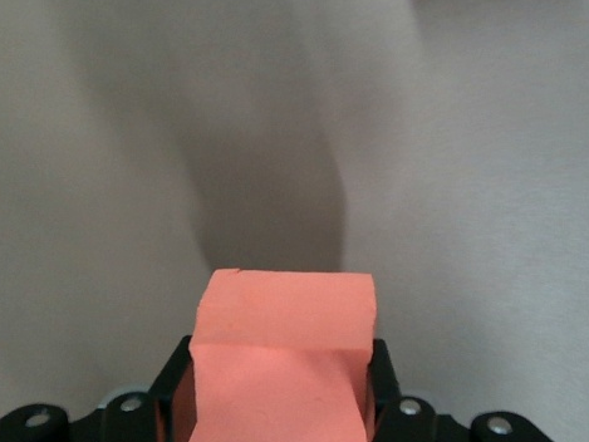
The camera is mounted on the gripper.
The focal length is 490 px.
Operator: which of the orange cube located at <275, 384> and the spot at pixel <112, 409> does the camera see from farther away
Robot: Ranking the orange cube located at <275, 384> and the spot at pixel <112, 409> by depth, the farther comes out as the orange cube located at <275, 384>.
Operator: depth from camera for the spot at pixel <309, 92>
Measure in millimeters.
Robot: The distance between the lens and the spot at pixel <309, 92> is 219 millimeters.
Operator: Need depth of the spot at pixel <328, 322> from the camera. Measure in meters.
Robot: The spot at pixel <328, 322> lies at roughly 0.157 meters from the camera.
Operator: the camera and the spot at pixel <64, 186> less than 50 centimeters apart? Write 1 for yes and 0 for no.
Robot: 1
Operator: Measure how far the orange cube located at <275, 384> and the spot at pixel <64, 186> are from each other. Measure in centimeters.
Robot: The distance from the orange cube located at <275, 384> to the spot at pixel <64, 186> is 17.7 centimeters.
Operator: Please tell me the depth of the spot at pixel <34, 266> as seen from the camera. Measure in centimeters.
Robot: The range from the camera to the spot at pixel <34, 266> is 28.3 centimeters.
